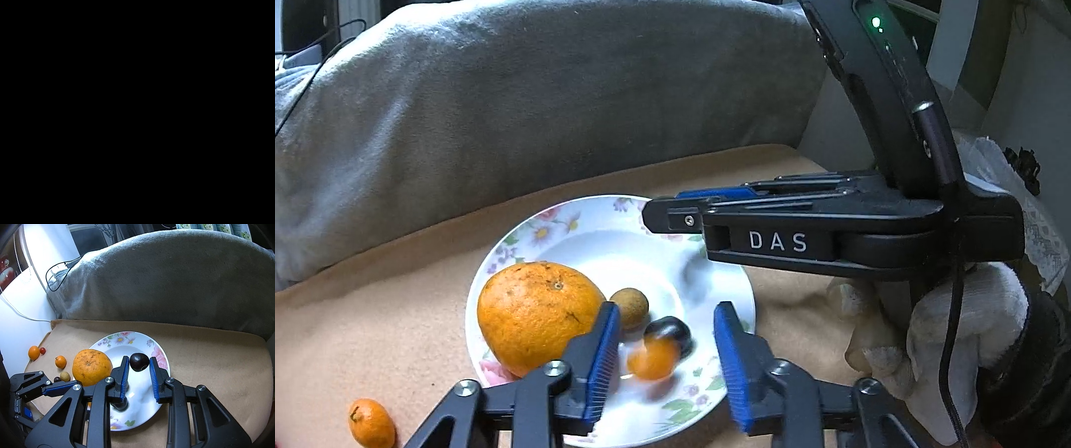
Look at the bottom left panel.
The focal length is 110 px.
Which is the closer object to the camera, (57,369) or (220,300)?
(220,300)

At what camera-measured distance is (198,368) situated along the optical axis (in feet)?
0.470

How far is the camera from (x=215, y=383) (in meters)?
0.116

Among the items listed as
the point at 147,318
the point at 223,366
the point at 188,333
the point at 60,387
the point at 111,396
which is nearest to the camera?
the point at 111,396

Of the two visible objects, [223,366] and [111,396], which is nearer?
[111,396]

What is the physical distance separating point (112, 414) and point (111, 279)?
0.228 meters

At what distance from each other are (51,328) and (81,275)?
434mm

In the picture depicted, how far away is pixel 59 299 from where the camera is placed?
1.109 ft

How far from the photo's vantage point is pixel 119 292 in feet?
0.638

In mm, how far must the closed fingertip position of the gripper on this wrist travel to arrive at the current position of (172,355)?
73

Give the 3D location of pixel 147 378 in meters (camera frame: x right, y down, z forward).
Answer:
(0.015, 0.070, 0.152)

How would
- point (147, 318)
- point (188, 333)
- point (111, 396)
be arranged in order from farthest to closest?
point (147, 318) > point (188, 333) > point (111, 396)

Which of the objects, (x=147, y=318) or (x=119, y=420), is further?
(x=147, y=318)

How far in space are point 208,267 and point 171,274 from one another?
0.060 metres

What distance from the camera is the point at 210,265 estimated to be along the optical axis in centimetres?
9.7

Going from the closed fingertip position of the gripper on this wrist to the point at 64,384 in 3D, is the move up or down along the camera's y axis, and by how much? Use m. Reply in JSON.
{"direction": "down", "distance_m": 0.027}

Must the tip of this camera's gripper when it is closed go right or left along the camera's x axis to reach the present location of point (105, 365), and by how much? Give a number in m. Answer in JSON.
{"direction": "left", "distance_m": 0.052}

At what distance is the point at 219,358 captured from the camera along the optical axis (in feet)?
0.450

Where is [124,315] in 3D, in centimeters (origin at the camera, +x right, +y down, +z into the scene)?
(-3.2, -4.0, 24.0)

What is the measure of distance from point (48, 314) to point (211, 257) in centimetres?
66.5

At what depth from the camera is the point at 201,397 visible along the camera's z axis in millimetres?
55

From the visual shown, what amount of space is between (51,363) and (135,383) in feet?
1.026

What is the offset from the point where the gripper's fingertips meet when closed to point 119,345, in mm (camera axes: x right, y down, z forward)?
(-38, -12, 81)

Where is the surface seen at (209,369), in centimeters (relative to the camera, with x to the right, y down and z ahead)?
(11.4, 5.9, 13.5)

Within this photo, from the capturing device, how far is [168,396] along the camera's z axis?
65 mm

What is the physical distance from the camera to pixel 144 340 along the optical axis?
18.5cm

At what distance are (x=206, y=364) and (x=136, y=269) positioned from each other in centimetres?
19.0
